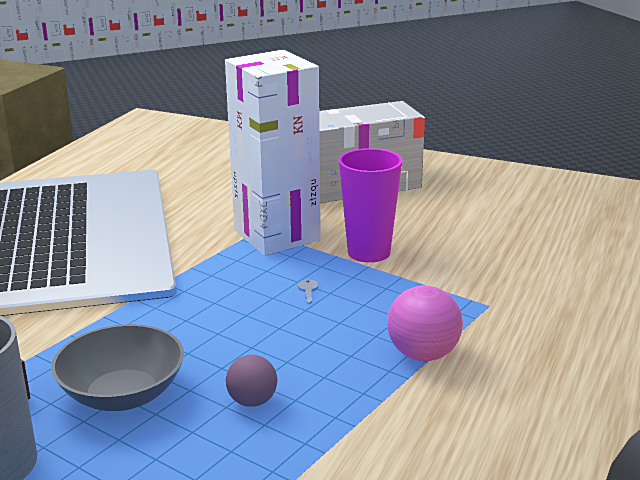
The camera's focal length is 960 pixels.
<question>how far is it the laptop located at <83, 242> to the ball located at <251, 380>
Answer in cm.</question>
<answer>35.9 centimetres</answer>
<question>Depth estimate for the point at <192, 273>, please. Answer in cm.</question>
<answer>100.8 centimetres</answer>
<question>Depth-wise, which is further back, the ball located at <251, 380> or the point at <45, 225>?</question>
<answer>The point at <45, 225></answer>
<question>How far away does the laptop located at <83, 242> sit from the point where this was shot, in cm?</question>
<answer>104.9 centimetres</answer>
<question>Who's closer to the camera, the point at <25, 183> or the point at <233, 265>?</question>
<answer>The point at <233, 265></answer>
<question>Where along the depth axis is the key located at <308, 288>, counting from the camera, in cm?</question>
<answer>97.1 centimetres</answer>
<question>how much farther is the point at <611, 99> compared to the point at <179, 206>
Answer in cm.</question>
<answer>229.6 centimetres</answer>
